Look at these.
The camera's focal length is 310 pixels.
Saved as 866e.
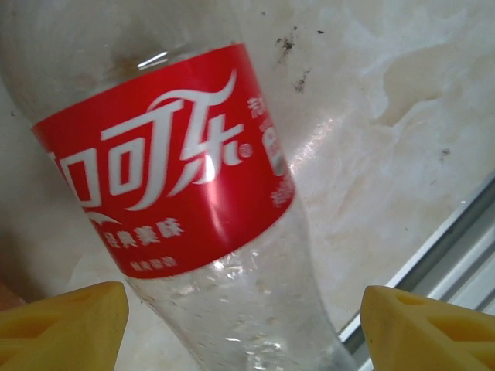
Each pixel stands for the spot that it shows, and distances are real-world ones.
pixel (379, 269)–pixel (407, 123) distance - 8 centimeters.
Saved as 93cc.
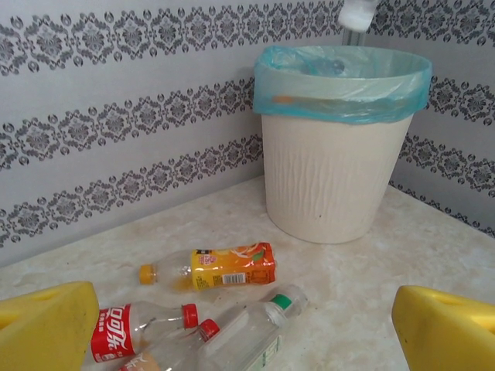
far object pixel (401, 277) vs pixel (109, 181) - Pixel (109, 181).
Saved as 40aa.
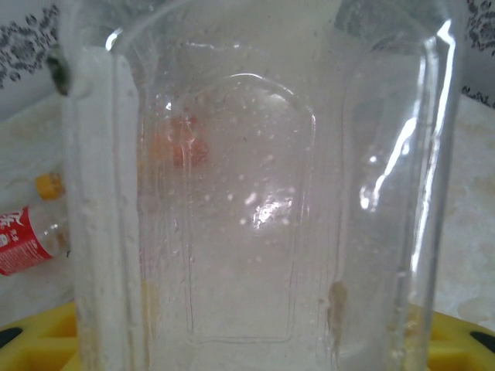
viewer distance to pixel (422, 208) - 40 centimeters.
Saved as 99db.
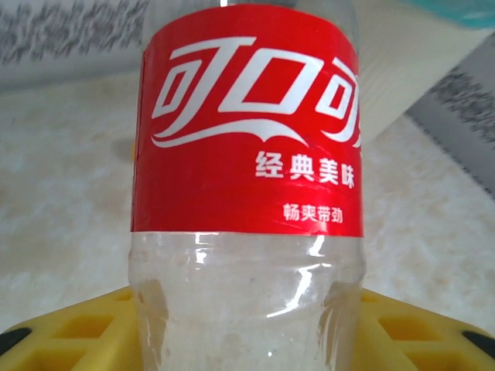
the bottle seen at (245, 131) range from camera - 6 centimeters.
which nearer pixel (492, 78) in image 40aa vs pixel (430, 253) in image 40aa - Pixel (430, 253) in image 40aa.
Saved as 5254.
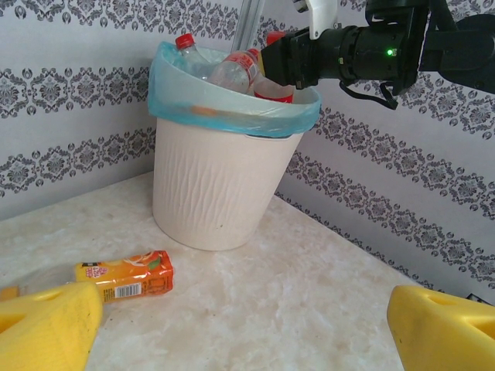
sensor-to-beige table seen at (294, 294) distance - 53 centimeters.
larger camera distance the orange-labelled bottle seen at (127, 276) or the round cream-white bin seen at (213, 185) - The round cream-white bin.
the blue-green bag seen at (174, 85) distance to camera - 41 centimeters.
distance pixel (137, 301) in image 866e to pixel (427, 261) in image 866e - 16 centimeters.
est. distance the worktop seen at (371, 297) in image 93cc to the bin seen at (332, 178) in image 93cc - 19 centimeters.
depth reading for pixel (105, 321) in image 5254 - 40 centimeters.
